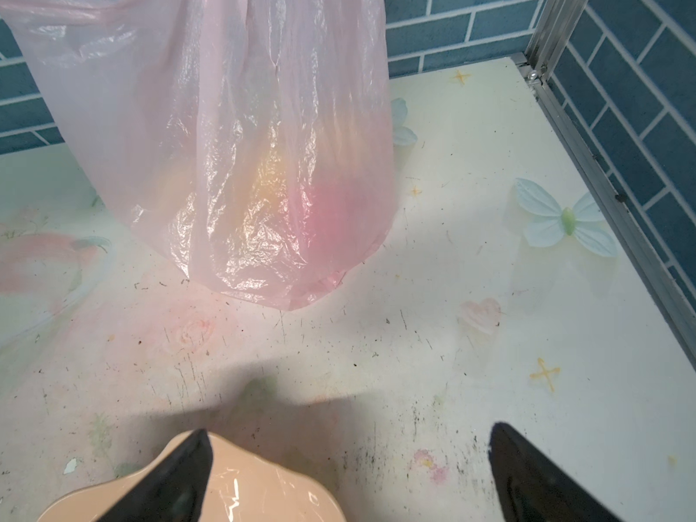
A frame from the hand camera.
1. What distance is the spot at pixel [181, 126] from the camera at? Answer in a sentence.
Seen from the camera, the spot at pixel [181, 126] lies at a depth of 22.1 cm.
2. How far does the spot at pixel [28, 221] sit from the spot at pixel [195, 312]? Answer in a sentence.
In the real scene, the spot at pixel [195, 312] and the spot at pixel [28, 221] are separated by 28.4 cm, point to point.
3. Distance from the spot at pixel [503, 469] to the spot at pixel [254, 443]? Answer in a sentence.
The spot at pixel [254, 443] and the spot at pixel [503, 469] are 22.7 cm apart.
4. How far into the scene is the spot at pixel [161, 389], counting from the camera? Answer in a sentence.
The spot at pixel [161, 389] has a depth from the camera of 27.4 cm.
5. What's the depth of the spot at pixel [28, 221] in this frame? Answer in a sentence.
The spot at pixel [28, 221] sits 37.9 cm from the camera.
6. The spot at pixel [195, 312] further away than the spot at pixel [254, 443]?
yes
